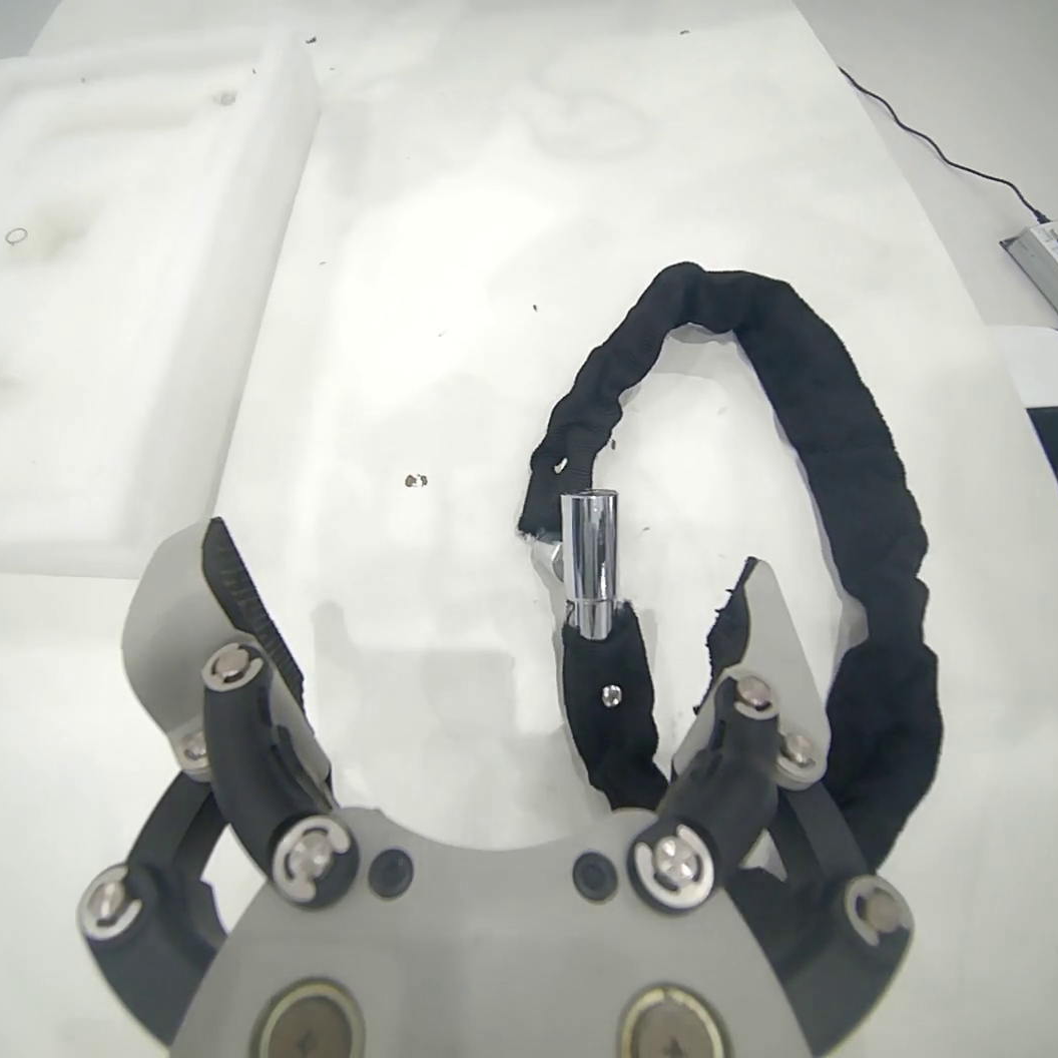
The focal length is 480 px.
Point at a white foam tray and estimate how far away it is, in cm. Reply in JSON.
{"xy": [85, 232], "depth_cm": 20.9}
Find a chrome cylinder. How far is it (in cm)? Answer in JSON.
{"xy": [588, 516], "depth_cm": 14.9}
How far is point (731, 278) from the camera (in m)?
0.201
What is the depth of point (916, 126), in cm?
116.6
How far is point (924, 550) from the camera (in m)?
0.170
